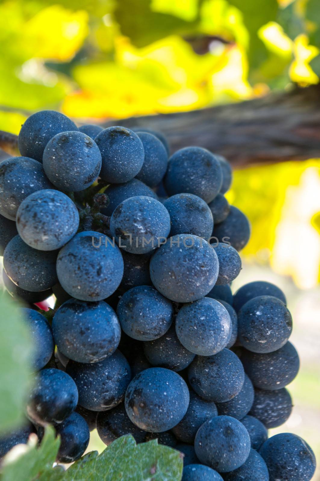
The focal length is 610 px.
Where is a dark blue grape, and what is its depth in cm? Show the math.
Pixel: (90, 266)
Endpoints: (89, 231), (90, 300)
Span in the image = sqrt((90 - 89)^2 + (300 - 231)^2) = 69 px
True span: about 1.5 cm
Distance = focal length * true span / span in the image = 610 * 1.5 / 69 = 13.3 cm
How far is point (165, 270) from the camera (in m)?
0.137
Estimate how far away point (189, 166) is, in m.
0.164
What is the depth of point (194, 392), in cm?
14.9
